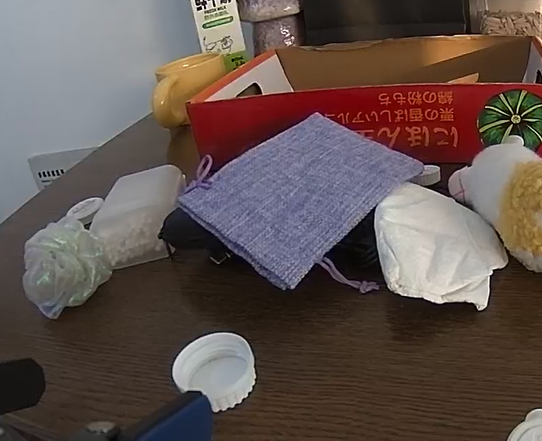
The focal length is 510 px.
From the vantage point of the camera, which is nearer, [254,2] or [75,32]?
[254,2]

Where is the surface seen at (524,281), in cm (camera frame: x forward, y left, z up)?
(26.1, -14.1, -3.3)

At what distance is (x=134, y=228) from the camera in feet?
1.198

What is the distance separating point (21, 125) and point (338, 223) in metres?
1.376

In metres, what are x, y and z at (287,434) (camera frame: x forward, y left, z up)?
(0.213, -0.005, -0.094)

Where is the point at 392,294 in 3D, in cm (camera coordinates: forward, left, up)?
(27.9, -6.7, -4.1)

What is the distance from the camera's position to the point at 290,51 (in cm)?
63.6

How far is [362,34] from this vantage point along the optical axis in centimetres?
76.6

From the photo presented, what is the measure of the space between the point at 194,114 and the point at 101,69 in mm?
820

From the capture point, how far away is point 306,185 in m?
0.318

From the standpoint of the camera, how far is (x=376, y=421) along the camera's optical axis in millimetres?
207

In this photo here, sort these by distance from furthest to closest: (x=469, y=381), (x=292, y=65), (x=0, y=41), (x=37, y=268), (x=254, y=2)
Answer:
(x=0, y=41) > (x=254, y=2) > (x=292, y=65) > (x=37, y=268) > (x=469, y=381)

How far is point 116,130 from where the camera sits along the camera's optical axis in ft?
4.051

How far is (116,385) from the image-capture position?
0.875 ft

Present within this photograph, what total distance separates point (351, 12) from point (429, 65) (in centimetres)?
23.5

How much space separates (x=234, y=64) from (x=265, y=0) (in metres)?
0.118

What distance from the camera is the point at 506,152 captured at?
0.296m

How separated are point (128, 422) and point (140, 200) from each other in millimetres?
178

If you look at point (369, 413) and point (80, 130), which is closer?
point (369, 413)

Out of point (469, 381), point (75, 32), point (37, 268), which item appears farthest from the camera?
point (75, 32)

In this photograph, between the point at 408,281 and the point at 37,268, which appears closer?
the point at 408,281

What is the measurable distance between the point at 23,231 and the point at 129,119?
2.448 feet

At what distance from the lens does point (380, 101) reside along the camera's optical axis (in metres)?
0.399
